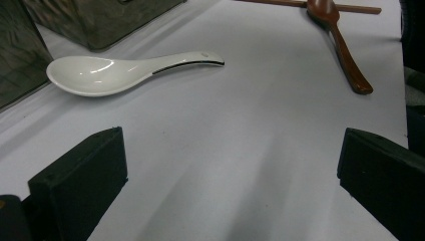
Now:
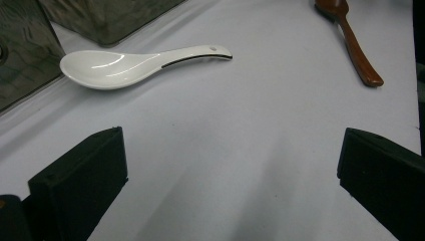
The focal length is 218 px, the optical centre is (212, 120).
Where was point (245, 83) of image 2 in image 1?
[237, 90]
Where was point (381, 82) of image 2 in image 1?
[371, 90]
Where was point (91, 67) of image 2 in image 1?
[80, 73]
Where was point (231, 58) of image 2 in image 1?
[222, 65]
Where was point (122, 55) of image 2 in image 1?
[112, 61]
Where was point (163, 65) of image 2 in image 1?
[155, 71]
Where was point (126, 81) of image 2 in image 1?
[116, 88]
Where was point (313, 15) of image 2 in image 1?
[304, 21]
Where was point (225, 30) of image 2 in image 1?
[217, 36]
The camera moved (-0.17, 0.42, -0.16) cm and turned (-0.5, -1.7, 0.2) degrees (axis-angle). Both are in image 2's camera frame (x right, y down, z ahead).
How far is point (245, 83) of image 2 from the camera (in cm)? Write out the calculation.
Same point in image 1: (237, 90)
Lens distortion: small
With the camera's turn undone = (237, 90) rotated by (0.5, 1.7, -0.2) degrees = (244, 88)
Shift in y = 88 - 83 = 5 px, too small to triangulate
Depth by eye: about 18.7 cm
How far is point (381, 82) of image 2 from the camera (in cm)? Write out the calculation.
Same point in image 1: (371, 90)
Lens distortion: small
With the camera's turn undone = (371, 90) rotated by (0.5, 1.7, -0.2) degrees = (381, 87)
Shift in y = 87 - 82 = 5 px, too small to triangulate
Depth by eye: about 19.4 cm
